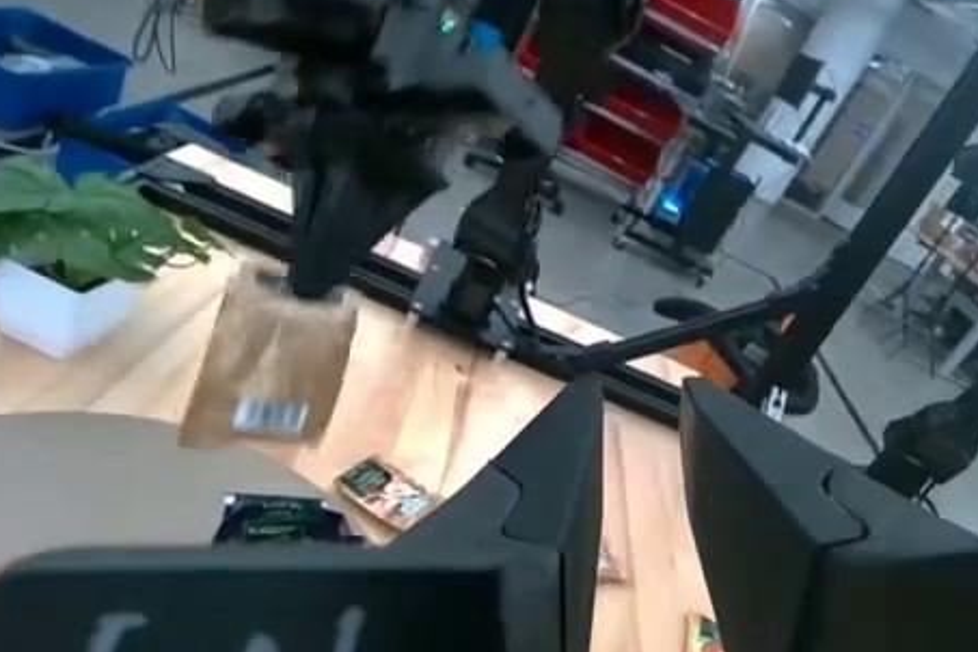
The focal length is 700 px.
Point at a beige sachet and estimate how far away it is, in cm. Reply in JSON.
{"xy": [273, 365], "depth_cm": 28.7}
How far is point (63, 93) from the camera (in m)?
2.323
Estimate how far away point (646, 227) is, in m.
4.207
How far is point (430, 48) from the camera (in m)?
0.311
